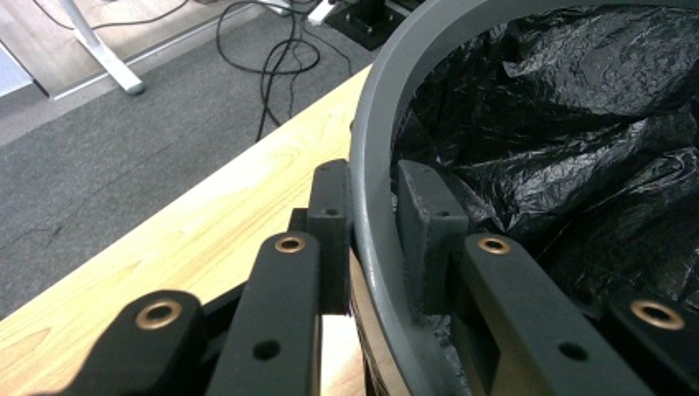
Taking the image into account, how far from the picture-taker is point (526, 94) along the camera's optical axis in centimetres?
18.9

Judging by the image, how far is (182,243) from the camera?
0.387 m

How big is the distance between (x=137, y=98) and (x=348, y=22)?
3.156 ft

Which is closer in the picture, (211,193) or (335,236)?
(335,236)

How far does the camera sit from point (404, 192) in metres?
0.094

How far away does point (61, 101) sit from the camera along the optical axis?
1356mm

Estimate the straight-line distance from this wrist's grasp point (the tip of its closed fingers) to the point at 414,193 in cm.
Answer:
2.3

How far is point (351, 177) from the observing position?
0.330 ft

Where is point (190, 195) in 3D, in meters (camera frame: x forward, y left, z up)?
(0.420, 0.187, 0.003)

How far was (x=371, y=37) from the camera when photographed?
159.7 centimetres

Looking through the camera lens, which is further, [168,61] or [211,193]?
[168,61]

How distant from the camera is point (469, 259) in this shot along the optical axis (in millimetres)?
72

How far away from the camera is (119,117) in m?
1.323

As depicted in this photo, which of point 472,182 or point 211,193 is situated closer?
point 472,182

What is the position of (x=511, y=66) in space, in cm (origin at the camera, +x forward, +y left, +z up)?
(18.3, -8.3, 6.7)

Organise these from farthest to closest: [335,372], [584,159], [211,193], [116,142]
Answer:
[116,142] > [211,193] > [335,372] > [584,159]

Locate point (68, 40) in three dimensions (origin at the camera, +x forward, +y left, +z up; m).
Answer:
(1.546, 1.224, 0.687)

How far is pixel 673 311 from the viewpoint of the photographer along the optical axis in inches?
2.40

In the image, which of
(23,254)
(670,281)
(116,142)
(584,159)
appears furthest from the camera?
(116,142)

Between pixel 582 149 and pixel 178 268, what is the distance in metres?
0.367

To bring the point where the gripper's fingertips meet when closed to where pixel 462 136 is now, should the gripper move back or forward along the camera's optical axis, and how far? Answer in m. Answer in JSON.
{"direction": "forward", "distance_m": 0.096}

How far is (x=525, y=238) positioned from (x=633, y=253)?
0.049 m

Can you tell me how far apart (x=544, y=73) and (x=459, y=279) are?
155 millimetres

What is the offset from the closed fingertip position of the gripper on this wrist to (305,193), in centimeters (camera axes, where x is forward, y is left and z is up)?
(31.7, 5.6, 0.0)

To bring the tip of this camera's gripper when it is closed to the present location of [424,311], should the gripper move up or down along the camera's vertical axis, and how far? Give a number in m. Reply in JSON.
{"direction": "down", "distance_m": 0.031}

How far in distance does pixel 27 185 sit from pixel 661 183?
5.090 feet

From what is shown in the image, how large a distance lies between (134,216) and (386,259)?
3.997ft
